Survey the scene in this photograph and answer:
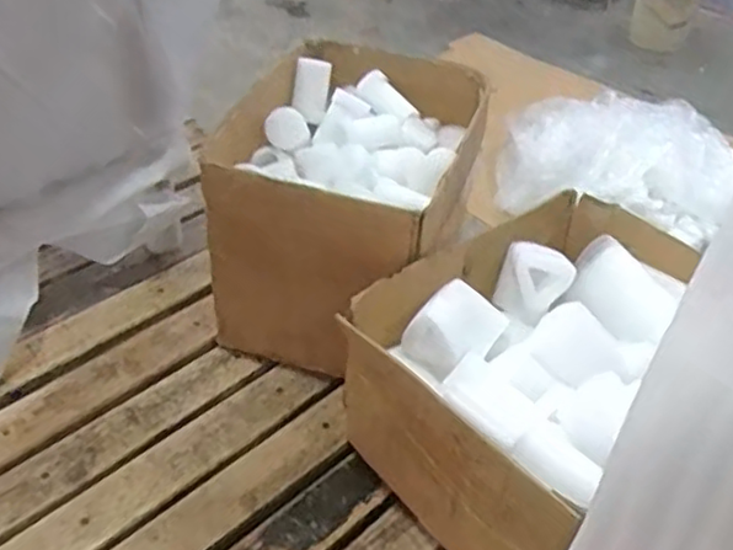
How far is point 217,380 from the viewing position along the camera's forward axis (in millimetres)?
1210

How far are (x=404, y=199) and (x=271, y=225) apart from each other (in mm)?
196

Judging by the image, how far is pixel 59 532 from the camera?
99.5cm

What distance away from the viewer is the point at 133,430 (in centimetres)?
112.5

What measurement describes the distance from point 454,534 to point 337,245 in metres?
0.405

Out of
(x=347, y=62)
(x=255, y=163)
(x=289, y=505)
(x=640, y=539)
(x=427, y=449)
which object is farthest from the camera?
(x=347, y=62)

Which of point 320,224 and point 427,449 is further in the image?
point 320,224

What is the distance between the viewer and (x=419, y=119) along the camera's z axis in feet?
4.268

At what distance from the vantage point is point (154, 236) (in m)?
1.374

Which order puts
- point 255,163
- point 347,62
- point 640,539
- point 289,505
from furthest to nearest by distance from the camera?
point 347,62 → point 255,163 → point 289,505 → point 640,539

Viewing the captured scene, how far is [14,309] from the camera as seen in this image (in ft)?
3.834

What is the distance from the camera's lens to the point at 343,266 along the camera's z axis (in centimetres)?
110.7

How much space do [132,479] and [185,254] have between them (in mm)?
518

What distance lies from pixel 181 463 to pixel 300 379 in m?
0.224

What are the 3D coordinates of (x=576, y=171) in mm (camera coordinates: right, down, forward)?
(663, -327, 2465)

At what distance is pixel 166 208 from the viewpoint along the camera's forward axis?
1.365m

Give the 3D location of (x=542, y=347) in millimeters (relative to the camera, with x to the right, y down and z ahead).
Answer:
(212, 87, 940)

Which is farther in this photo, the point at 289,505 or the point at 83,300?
the point at 83,300

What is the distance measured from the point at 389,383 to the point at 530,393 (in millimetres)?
175

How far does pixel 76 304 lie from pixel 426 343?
27.12 inches

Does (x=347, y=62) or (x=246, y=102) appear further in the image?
(x=347, y=62)

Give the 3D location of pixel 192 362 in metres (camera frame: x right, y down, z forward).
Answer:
(-0.269, 0.135, 1.228)

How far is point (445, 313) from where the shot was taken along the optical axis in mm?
990
